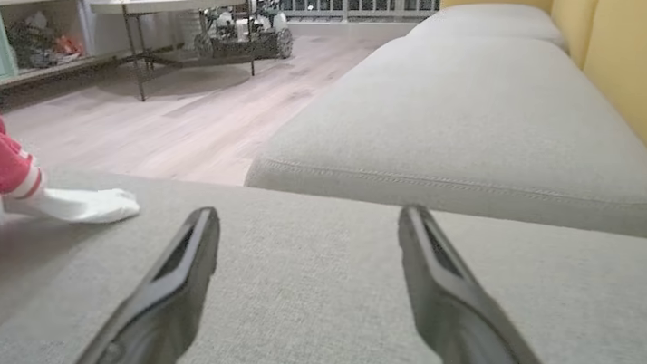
**How far from the camera would you say the spot at pixel column 242, row 138 is, in meters?**
1.683

**Find the distance between the spot at pixel column 182, row 320 and the camera. [meters]**
0.082

**What is the Euclidean distance between the spot at pixel column 506, row 279 and the spot at pixel column 253, row 252, in meters?**
0.179

